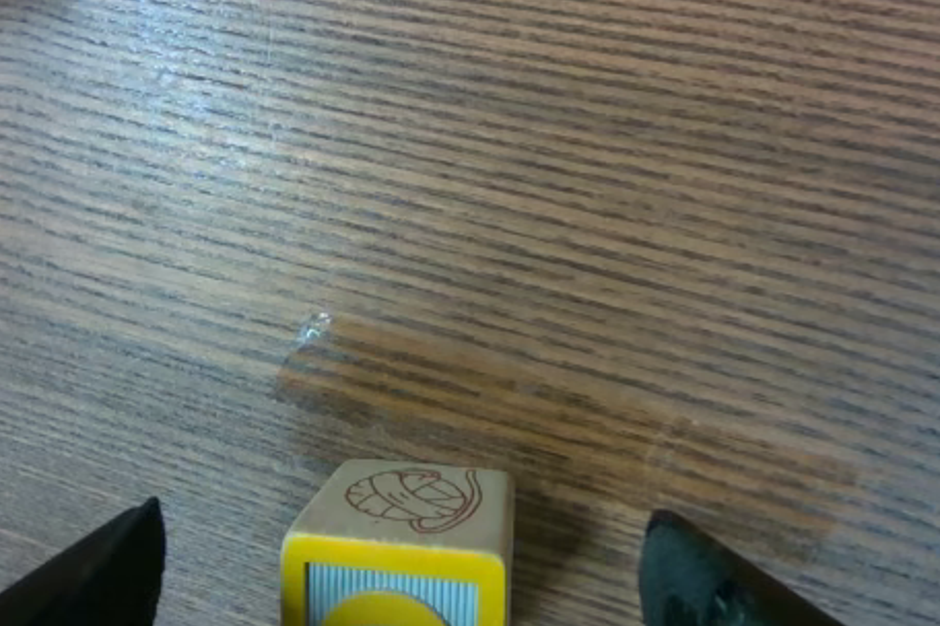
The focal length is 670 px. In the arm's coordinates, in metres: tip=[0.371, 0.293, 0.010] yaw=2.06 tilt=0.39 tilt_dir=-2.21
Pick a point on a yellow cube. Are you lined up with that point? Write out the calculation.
Yellow cube: at (396, 554)
Where the gripper would land: (400, 541)
Offset right in the image ≈ 0.002 m
Offset up in the image ≈ 0.004 m
Image right, in the arm's axes = (cos(yaw), sin(yaw)) = (cos(2.06), sin(2.06)) = (-0.470, 0.883)
Image up, in the arm's axes = (-sin(yaw), cos(yaw)) = (-0.883, -0.470)
Move = offset right · image right + offset up · image up = 0.002 · (-0.470, 0.883) + 0.004 · (-0.883, -0.470) = (-0.004, 0.000) m
Goal = tip + move = (0.371, 0.293) + (-0.004, 0.000) = (0.367, 0.293) m
Length of the move = √((-0.004)² + 0.000²) = 0.004 m
Lined up (within 0.02 m)? 0.004 < 0.02, so yes
